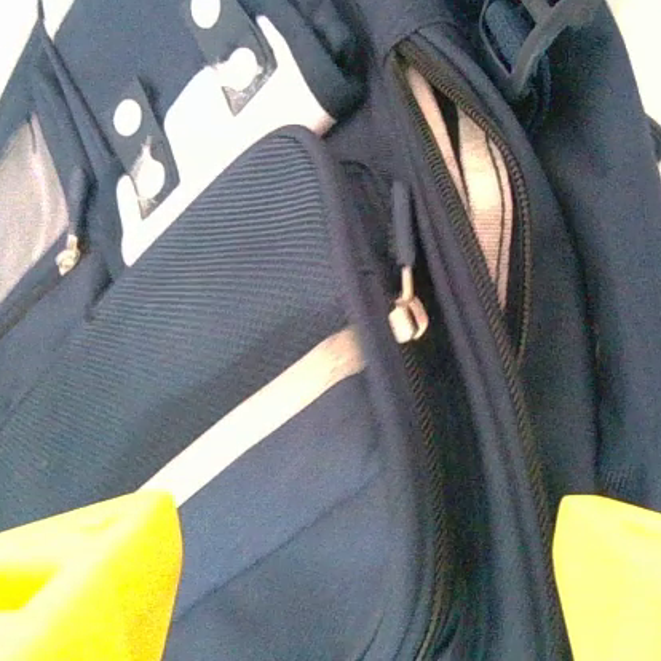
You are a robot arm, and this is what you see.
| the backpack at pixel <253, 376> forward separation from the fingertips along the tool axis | 7 cm |
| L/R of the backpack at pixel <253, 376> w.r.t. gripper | left |
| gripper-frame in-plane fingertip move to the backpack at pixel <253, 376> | 3 cm left, then 3 cm down |
